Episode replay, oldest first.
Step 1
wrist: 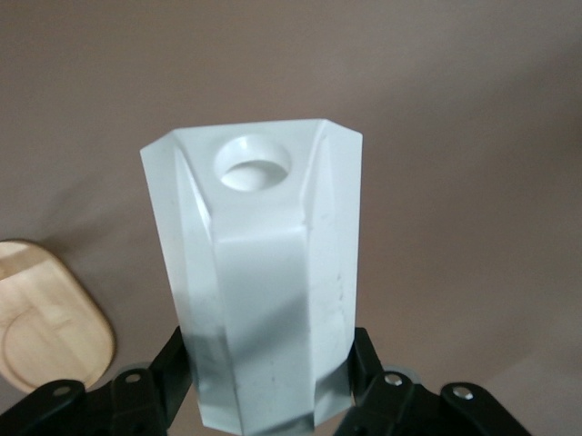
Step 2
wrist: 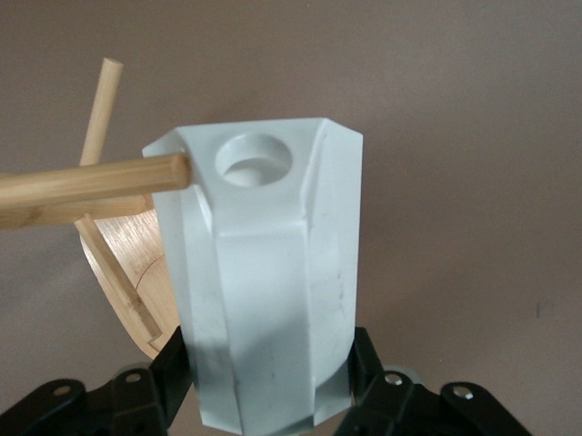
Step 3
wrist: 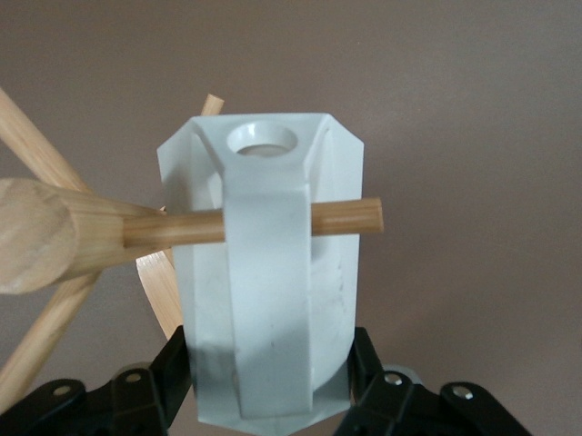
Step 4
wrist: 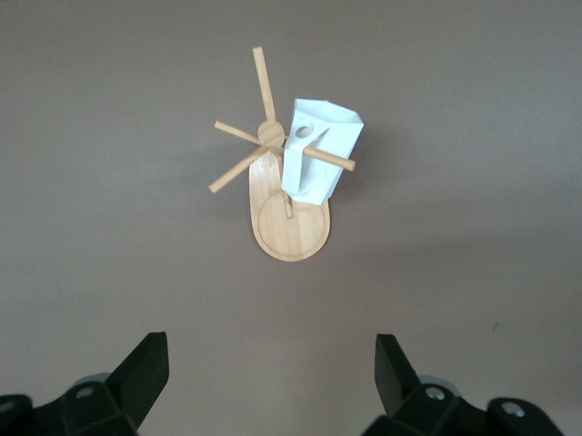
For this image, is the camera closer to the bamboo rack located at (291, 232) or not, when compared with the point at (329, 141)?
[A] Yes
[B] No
[B] No
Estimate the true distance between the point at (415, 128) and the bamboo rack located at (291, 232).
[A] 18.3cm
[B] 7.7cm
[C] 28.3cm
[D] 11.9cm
[C] 28.3cm
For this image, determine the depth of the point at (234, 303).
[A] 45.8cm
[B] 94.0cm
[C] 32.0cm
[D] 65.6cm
[D] 65.6cm
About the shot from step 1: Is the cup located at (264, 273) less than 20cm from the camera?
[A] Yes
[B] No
[A] Yes
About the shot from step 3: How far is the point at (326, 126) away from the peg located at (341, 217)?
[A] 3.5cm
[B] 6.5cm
[A] 3.5cm
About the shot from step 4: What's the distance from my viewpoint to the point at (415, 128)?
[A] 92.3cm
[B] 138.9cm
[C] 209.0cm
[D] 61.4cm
[D] 61.4cm
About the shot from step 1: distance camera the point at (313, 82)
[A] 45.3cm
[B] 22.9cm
[A] 45.3cm
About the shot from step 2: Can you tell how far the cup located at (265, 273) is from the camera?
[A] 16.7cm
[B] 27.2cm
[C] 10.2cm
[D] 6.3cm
[C] 10.2cm
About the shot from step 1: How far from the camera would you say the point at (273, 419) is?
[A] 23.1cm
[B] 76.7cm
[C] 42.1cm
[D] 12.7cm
[D] 12.7cm
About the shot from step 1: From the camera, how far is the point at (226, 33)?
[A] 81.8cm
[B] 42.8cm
[B] 42.8cm
